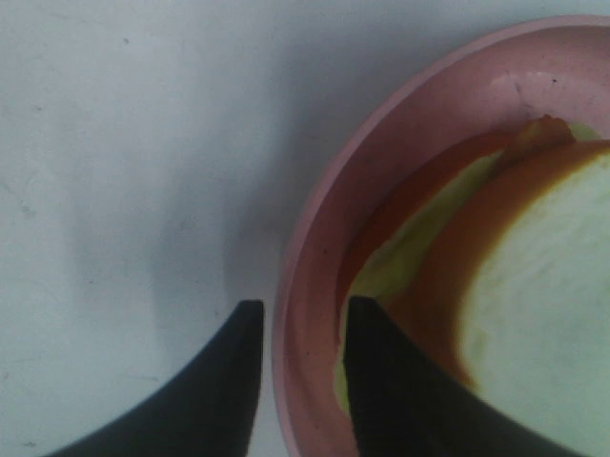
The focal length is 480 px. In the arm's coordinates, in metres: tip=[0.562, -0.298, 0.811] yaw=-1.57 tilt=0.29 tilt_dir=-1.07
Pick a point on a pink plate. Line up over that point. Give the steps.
Pink plate: at (315, 287)
Going straight down, the gripper lands at: (281, 294)
Error right in the picture ≈ 0.015 m
Error up in the picture ≈ -0.004 m
Picture right, in the arm's axes = (cos(yaw), sin(yaw)) = (cos(-1.57), sin(-1.57)) = (0.001, -1.000)
Picture up, in the arm's axes = (-sin(yaw), cos(yaw)) = (1.000, 0.001)
Move = error right · picture right + error up · picture up = 0.015 · (0.001, -1.000) + (-0.004) · (1.000, 0.001) = (-0.004, -0.015) m
Target = tip + move = (0.562, -0.298) + (-0.004, -0.015) = (0.558, -0.313) m
Distance to move = √((-0.004)² + (-0.015)²) = 0.016 m
Lined up already (within 0.02 m)? 0.016 < 0.02, so yes
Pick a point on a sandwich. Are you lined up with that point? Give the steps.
Sandwich: at (534, 287)
Going straight down, the gripper lands at: (281, 294)
Error right in the picture ≈ 0.070 m
Error up in the picture ≈ 0.005 m
Picture right, in the arm's axes = (cos(yaw), sin(yaw)) = (cos(-1.57), sin(-1.57)) = (0.001, -1.000)
Picture up, in the arm's axes = (-sin(yaw), cos(yaw)) = (1.000, 0.001)
Move = error right · picture right + error up · picture up = 0.070 · (0.001, -1.000) + 0.005 · (1.000, 0.001) = (0.005, -0.070) m
Target = tip + move = (0.562, -0.298) + (0.005, -0.070) = (0.567, -0.368) m
Distance to move = √(0.005² + (-0.070)²) = 0.070 m
Lined up (within 0.02 m)? 0.070 ≥ 0.02, so no
